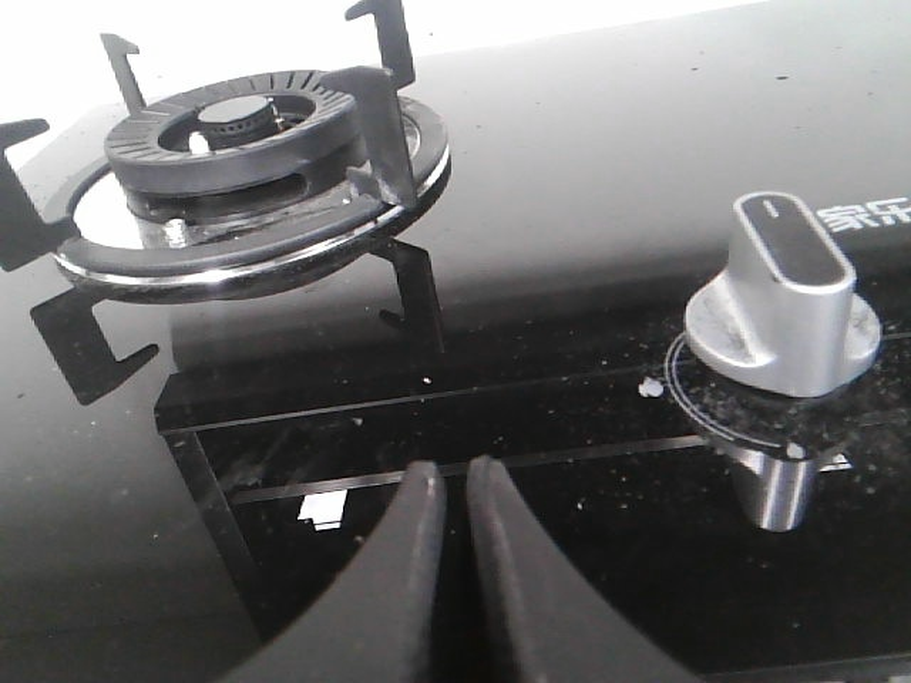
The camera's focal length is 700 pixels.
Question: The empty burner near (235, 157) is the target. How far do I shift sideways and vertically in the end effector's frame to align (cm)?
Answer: Move 8.5 centimetres left and 3.1 centimetres up.

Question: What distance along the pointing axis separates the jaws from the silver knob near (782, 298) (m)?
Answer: Around 0.042 metres to go.

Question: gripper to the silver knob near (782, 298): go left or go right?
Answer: Right.

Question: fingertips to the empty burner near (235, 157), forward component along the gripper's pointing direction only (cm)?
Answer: About 18.9 centimetres, forward only.

